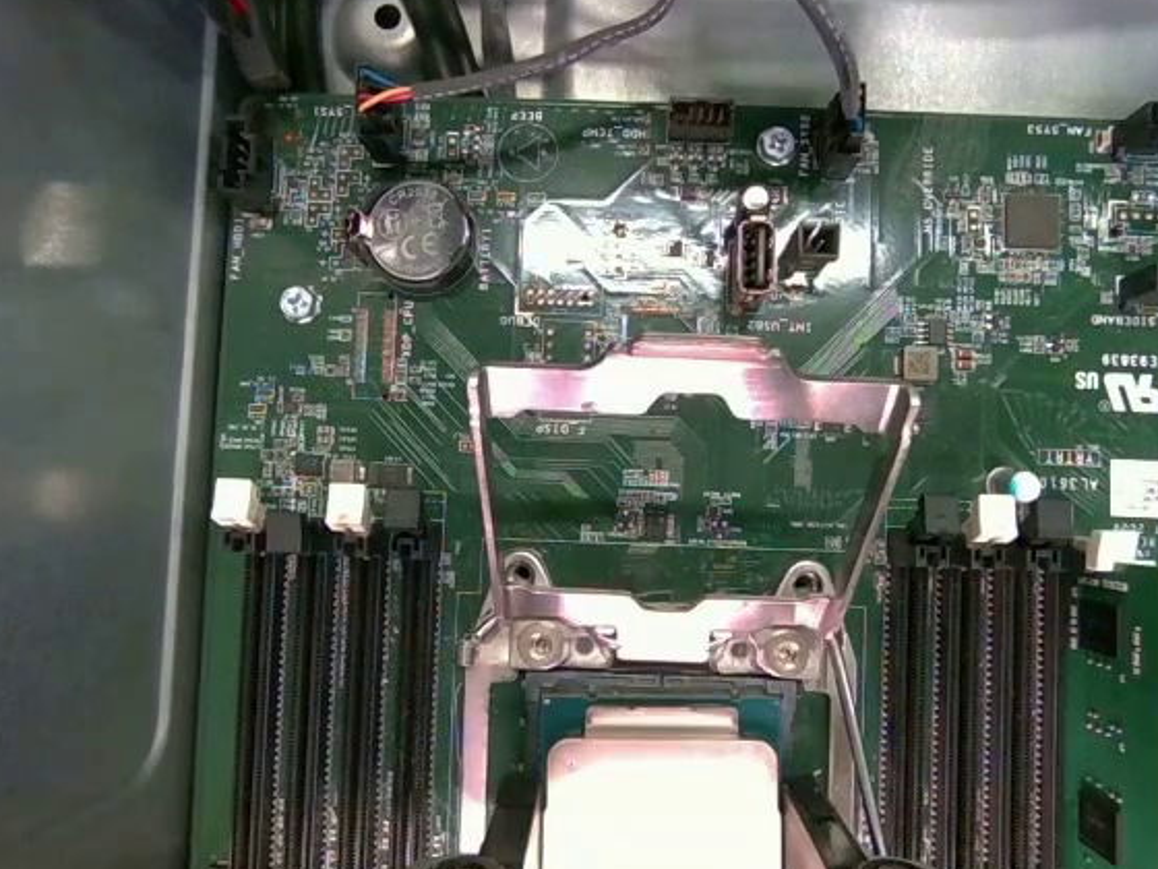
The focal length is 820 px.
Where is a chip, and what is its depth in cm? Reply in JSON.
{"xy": [1030, 212], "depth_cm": 16.4}
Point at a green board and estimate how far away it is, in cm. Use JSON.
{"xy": [1057, 383], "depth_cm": 16.2}
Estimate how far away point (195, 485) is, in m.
0.16
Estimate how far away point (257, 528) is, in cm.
14.9
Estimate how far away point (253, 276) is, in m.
0.16
